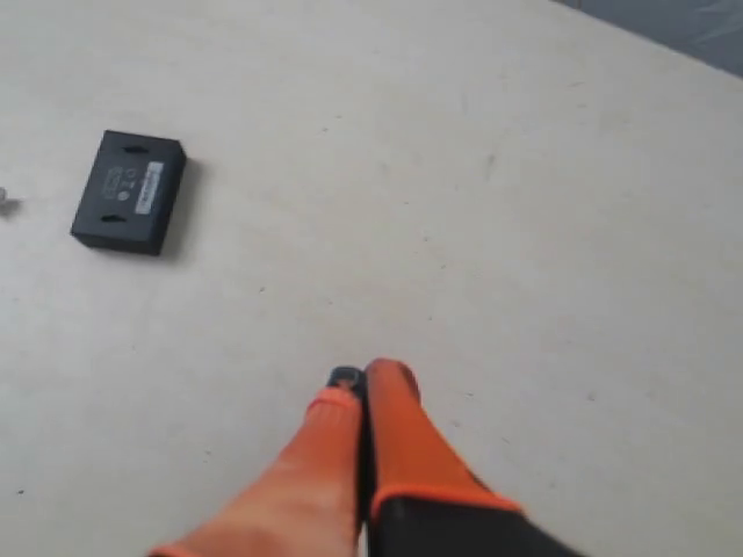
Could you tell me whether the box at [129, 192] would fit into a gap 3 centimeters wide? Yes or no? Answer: no
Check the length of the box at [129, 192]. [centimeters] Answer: 8.5 centimeters end to end.
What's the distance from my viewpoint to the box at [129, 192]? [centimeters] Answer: I'd estimate 39.7 centimeters.
